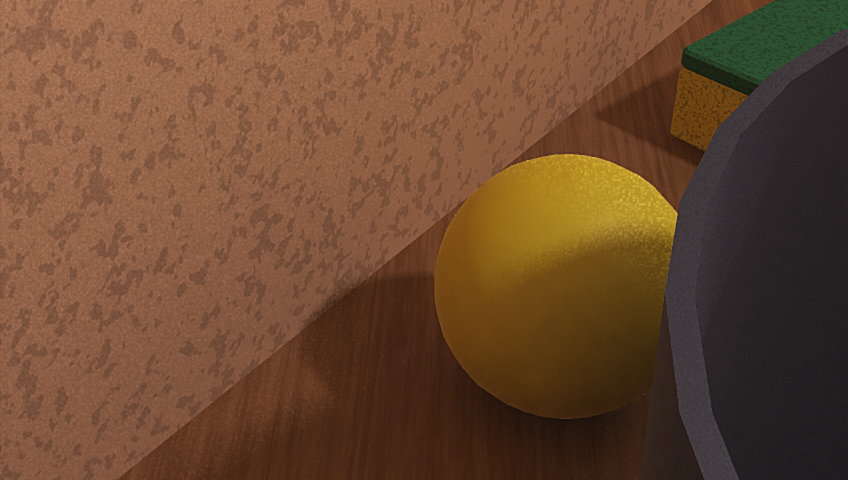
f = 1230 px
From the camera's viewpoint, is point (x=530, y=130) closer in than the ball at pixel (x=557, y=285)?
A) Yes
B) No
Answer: B)
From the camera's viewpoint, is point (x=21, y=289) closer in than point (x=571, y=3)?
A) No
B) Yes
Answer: B)
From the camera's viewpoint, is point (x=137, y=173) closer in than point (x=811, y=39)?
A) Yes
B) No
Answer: A)
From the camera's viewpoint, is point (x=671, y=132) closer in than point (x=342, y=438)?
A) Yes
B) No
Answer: B)
